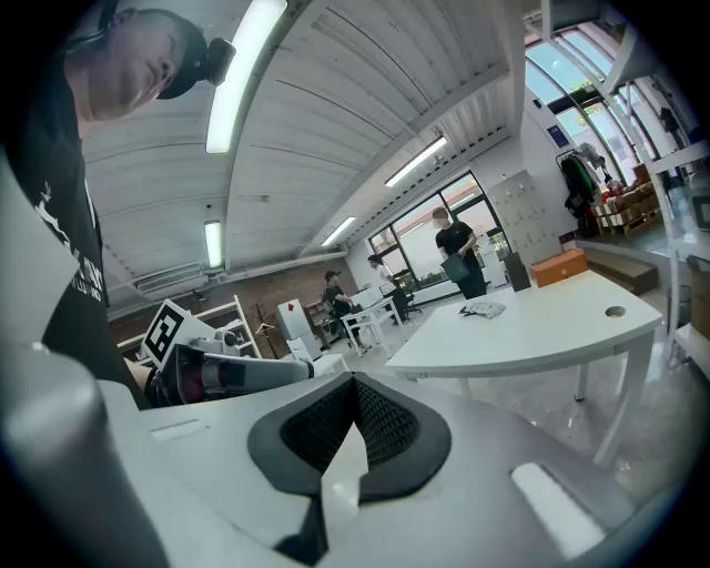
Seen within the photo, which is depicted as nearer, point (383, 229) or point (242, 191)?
point (242, 191)

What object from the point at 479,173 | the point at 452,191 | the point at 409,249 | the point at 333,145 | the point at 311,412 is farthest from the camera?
the point at 409,249

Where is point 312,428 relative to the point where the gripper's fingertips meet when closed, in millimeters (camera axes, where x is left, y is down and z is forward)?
(13, 13, -42)

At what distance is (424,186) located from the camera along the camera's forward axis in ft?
11.286

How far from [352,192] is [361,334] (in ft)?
10.980

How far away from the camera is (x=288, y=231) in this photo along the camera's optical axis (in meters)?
3.360

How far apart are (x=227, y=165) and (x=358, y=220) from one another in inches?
136.03

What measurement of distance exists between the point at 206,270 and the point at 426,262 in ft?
17.031

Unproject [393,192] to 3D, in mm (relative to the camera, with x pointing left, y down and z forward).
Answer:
(-901, -2306, 3584)

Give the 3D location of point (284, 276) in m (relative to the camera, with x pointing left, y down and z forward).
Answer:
(1.929, -0.362, 4.383)

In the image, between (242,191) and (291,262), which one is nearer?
(242,191)

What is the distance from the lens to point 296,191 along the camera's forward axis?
232.1 centimetres

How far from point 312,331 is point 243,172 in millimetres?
3852

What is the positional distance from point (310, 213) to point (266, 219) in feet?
2.794

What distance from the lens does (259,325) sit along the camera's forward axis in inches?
142.99

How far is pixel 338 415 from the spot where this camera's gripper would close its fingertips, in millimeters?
31

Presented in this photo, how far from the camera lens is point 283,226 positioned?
3.102 metres

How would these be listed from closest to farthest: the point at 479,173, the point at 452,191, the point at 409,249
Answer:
the point at 479,173 → the point at 452,191 → the point at 409,249

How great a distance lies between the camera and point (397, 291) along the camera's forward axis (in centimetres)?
347.0

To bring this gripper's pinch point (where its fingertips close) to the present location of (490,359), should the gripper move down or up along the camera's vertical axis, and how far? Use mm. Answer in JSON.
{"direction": "down", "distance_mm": 120}

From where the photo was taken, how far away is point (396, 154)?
204.6 cm

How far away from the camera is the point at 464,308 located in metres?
0.668

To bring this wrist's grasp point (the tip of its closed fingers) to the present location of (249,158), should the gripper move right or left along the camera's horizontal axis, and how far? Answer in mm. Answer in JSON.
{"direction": "left", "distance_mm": 1174}

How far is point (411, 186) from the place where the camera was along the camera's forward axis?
3576mm

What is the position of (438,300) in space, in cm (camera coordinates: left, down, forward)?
(-221.7, 26.7, 417.5)

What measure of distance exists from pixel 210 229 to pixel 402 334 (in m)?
3.427

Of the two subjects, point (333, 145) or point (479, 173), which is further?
point (479, 173)
